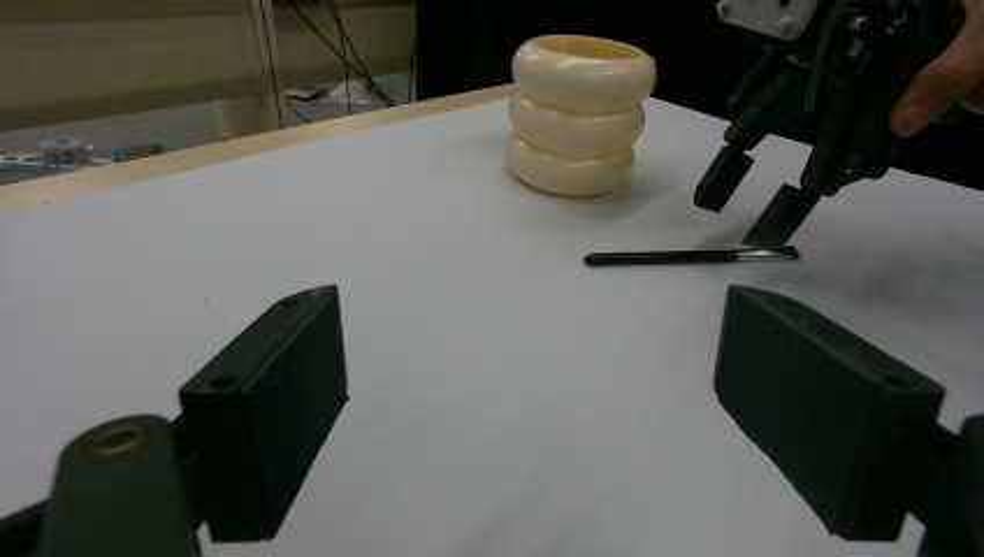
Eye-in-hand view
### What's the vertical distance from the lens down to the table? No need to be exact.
174mm

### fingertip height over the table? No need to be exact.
102mm

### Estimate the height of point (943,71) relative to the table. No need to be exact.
134mm

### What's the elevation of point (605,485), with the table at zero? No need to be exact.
0mm

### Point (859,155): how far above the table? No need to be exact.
94mm

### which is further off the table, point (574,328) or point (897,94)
point (897,94)

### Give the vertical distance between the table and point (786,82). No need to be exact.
112mm

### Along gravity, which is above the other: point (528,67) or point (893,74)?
point (893,74)

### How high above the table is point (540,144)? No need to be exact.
40mm

